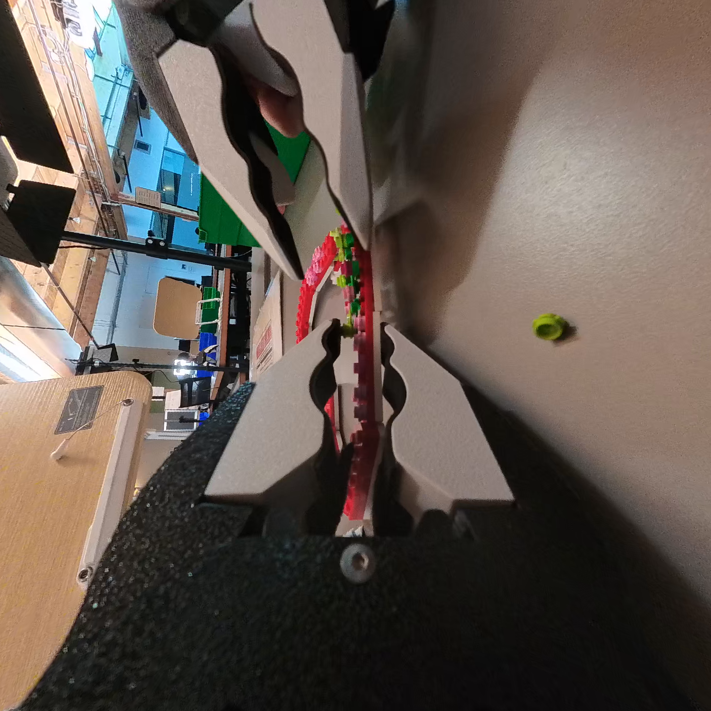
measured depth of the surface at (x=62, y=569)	0.29m
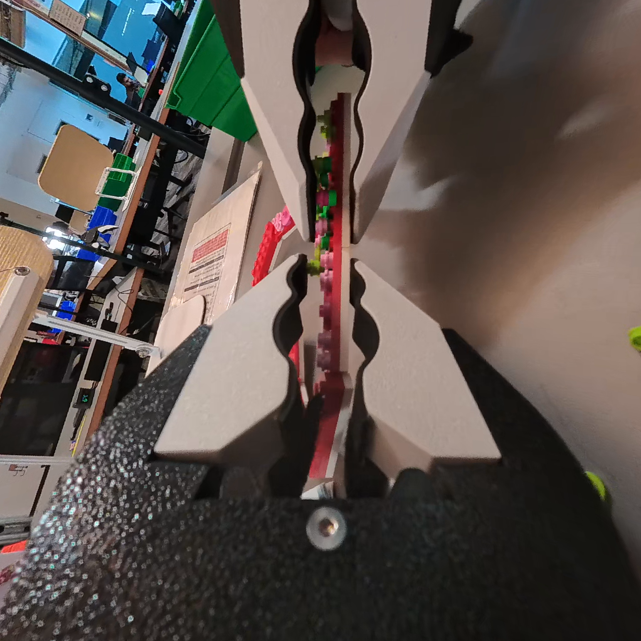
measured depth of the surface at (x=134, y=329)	1.52m
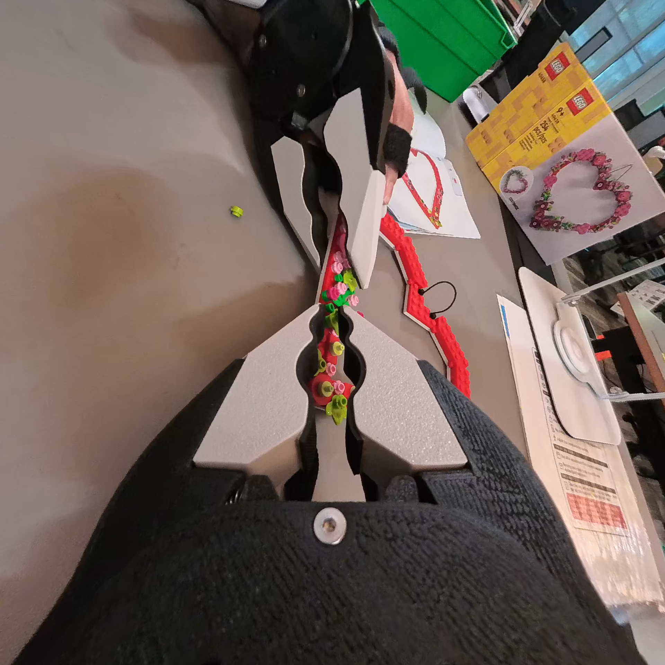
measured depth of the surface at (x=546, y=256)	0.45m
